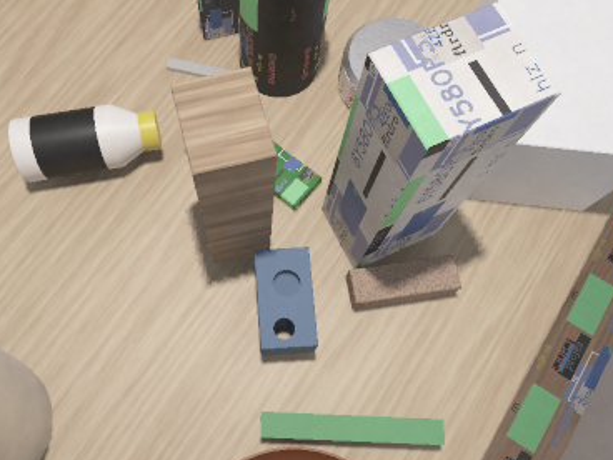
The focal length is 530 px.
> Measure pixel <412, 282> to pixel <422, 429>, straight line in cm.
10.4
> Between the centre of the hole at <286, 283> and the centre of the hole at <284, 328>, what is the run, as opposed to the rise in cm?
3.3
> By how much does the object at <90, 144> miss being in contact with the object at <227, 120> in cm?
4.5
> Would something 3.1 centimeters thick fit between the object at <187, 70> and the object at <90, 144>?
yes
